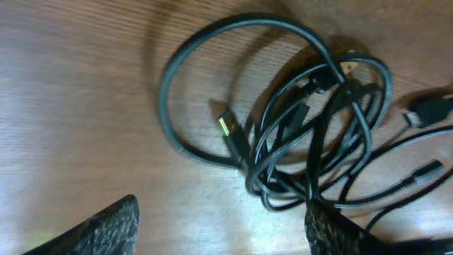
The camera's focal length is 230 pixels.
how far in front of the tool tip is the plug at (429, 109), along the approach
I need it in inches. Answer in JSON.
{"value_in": 4.2}
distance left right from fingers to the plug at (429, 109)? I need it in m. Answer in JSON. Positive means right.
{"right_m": 0.169}
